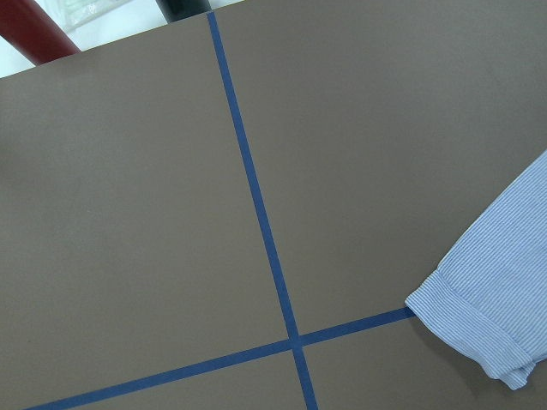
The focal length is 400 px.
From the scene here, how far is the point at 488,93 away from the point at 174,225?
0.36 metres

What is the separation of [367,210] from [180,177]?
0.668ft

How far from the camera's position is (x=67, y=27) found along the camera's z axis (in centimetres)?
64.6

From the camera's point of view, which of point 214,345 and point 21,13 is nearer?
point 214,345

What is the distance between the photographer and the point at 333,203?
410 millimetres

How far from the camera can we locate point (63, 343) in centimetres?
40.8

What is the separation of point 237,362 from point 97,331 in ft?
0.49

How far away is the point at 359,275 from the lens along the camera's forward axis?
388mm

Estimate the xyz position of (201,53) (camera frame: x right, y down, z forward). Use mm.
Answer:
(-87, -181, 479)

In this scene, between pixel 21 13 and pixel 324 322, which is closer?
pixel 324 322

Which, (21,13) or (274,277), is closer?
(274,277)

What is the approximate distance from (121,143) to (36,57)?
8.46 inches

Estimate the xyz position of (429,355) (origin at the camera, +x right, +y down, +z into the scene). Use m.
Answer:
(0.142, 0.137, 0.362)

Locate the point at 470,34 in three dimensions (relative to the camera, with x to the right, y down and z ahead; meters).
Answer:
(0.218, -0.188, 0.440)

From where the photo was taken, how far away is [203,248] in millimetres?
415

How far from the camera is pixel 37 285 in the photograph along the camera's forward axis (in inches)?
16.84

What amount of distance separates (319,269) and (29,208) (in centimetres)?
33.4

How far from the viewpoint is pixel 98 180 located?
1.482 feet

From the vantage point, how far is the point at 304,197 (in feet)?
1.36

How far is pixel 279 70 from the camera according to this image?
0.46 meters

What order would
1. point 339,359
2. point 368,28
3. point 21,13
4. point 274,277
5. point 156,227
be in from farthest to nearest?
point 21,13 > point 368,28 > point 156,227 > point 274,277 > point 339,359

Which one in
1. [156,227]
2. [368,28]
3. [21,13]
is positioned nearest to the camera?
[156,227]

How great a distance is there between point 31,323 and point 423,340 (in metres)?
0.40
